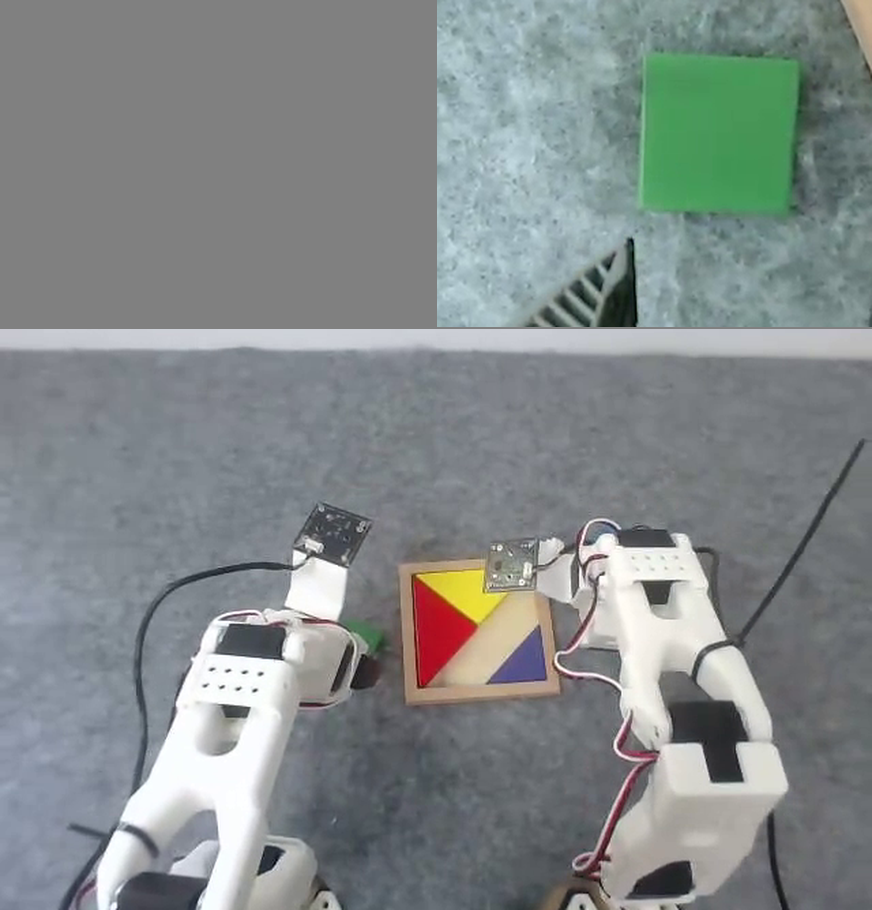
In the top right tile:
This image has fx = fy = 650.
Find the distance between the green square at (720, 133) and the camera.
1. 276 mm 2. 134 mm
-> 2
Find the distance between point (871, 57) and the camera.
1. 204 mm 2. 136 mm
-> 2
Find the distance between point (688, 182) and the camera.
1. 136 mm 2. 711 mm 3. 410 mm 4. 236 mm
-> 1
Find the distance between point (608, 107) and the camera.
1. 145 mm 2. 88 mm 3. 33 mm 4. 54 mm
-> 1
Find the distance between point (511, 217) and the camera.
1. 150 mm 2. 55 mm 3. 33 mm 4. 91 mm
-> 1
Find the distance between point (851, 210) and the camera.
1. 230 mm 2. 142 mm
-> 2
